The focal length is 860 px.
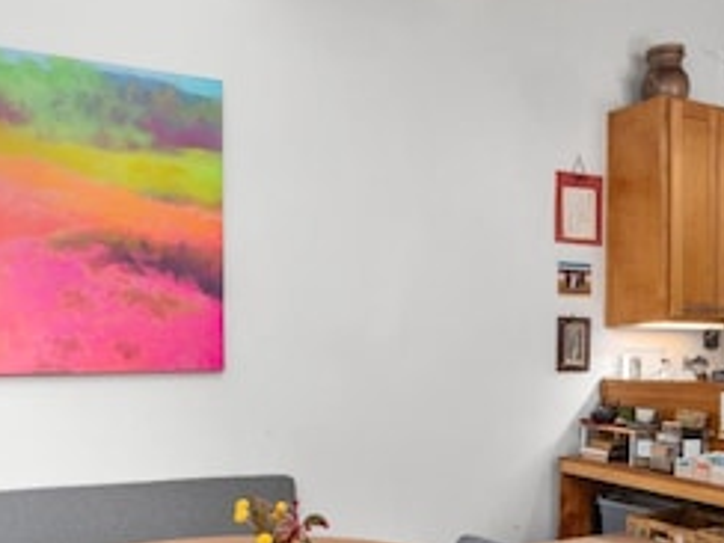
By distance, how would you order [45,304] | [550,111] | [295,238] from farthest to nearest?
[550,111] → [295,238] → [45,304]

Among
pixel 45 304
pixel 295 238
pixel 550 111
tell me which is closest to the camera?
pixel 45 304

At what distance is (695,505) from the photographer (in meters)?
3.37

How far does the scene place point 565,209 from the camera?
3.75m

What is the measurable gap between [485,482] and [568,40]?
193cm

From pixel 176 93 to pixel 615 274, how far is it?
6.74 ft

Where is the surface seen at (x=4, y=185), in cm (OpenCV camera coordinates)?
(-106, -24, 260)

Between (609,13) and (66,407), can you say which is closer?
(66,407)

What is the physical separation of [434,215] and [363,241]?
35 cm

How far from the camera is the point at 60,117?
2702 millimetres

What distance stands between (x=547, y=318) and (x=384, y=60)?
1256mm

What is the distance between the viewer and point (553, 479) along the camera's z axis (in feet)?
11.9

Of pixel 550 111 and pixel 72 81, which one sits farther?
pixel 550 111

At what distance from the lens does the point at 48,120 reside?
8.82 ft

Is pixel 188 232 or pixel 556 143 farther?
pixel 556 143

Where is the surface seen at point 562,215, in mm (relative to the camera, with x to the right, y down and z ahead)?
(861, -225, 3743)

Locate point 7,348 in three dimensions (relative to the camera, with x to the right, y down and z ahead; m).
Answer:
(-1.07, 0.24, 2.58)

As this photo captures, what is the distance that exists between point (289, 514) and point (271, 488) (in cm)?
105

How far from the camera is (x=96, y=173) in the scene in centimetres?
273

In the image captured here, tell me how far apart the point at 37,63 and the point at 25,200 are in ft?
1.37

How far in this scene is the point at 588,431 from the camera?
3654 mm

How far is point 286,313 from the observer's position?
3.07 metres

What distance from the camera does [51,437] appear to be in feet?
8.67
